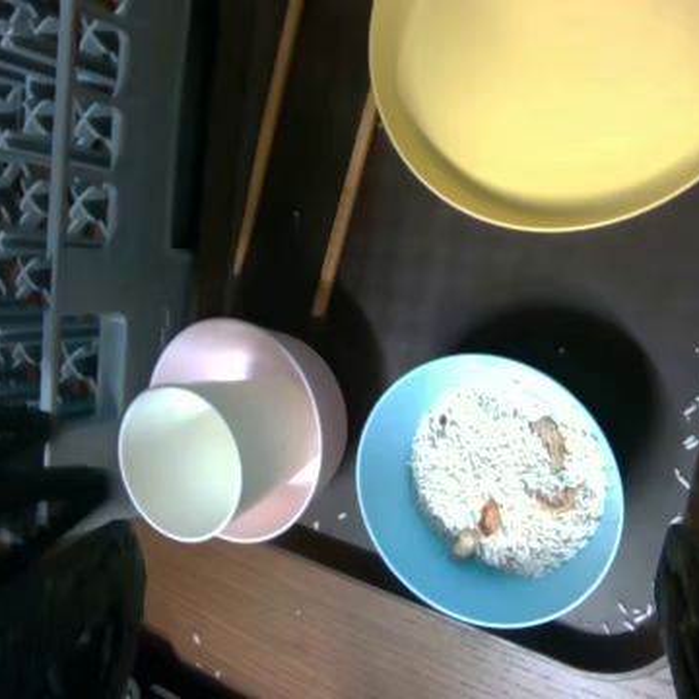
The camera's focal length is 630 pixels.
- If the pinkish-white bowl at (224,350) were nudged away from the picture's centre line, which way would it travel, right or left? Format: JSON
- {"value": "left"}
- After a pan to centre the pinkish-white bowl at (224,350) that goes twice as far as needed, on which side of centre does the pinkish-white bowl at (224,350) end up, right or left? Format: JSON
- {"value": "right"}
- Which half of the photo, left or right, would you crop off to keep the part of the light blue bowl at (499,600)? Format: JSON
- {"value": "left"}
